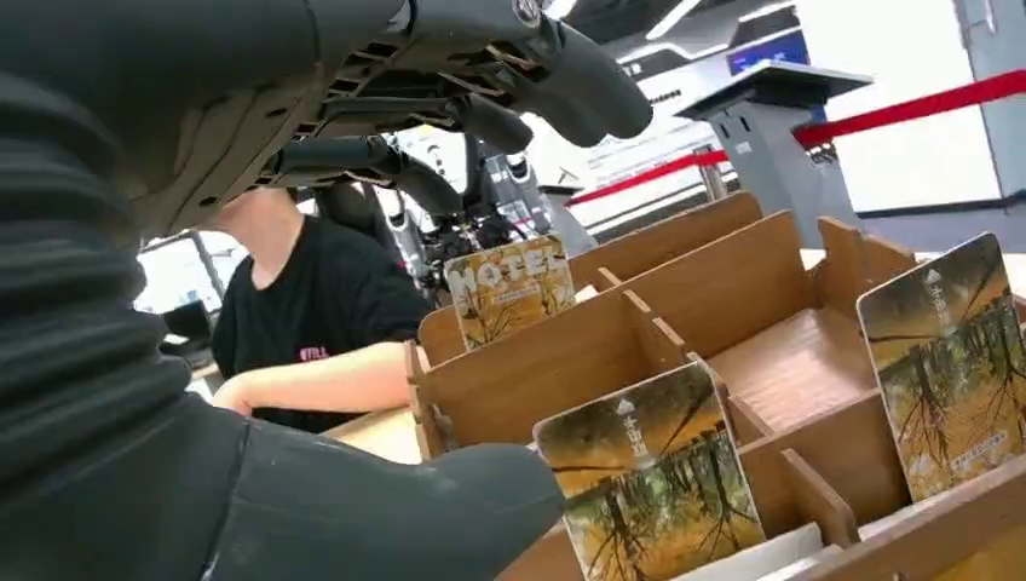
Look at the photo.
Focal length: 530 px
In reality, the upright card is 37 millimetres wide.
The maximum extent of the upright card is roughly 54 millimetres.
